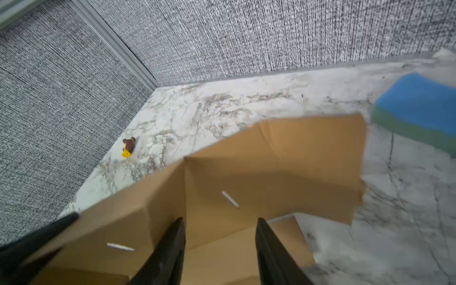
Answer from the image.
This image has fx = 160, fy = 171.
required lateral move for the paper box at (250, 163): Right.
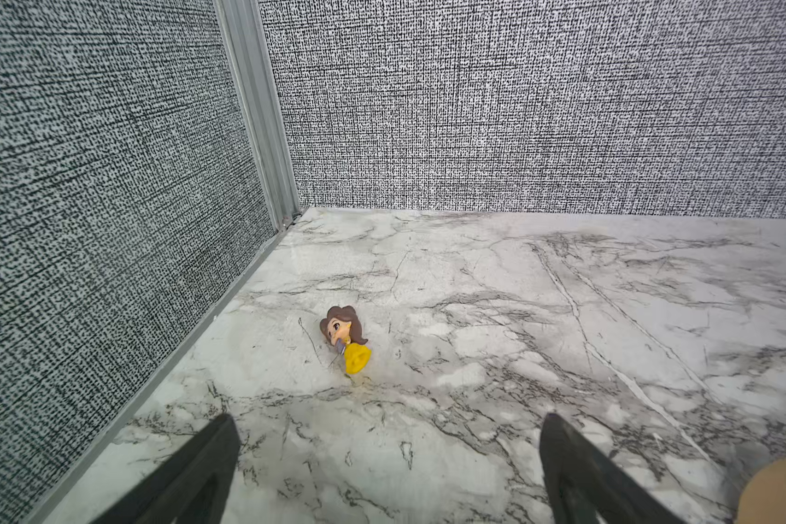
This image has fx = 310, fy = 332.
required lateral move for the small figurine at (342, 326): Left.
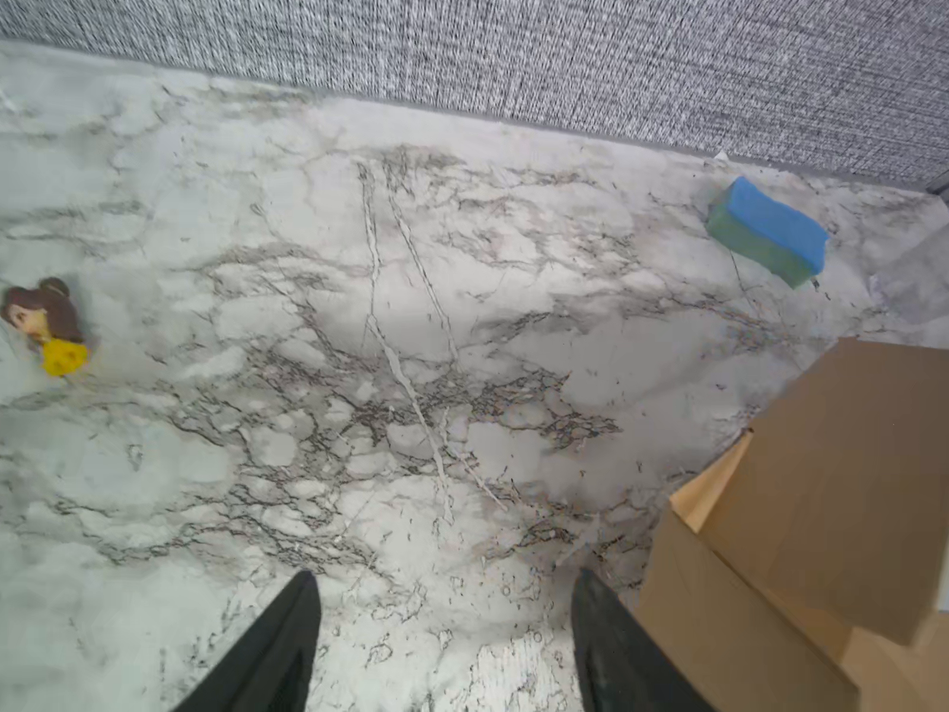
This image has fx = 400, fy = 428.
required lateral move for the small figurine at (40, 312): Left.
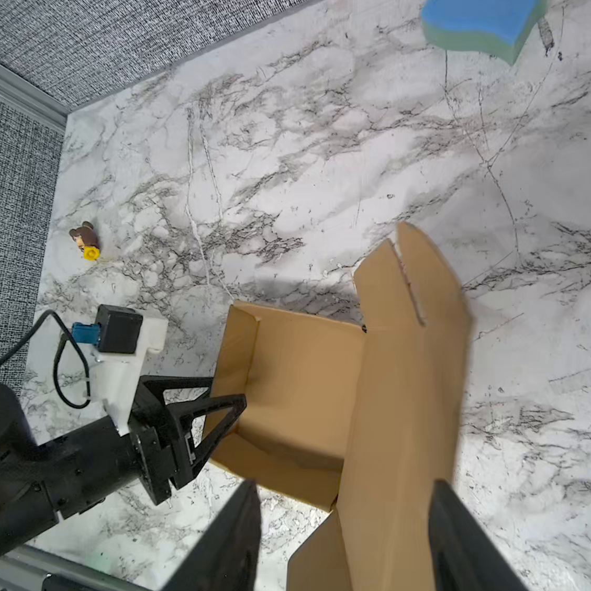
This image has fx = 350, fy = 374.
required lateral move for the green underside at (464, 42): Right.
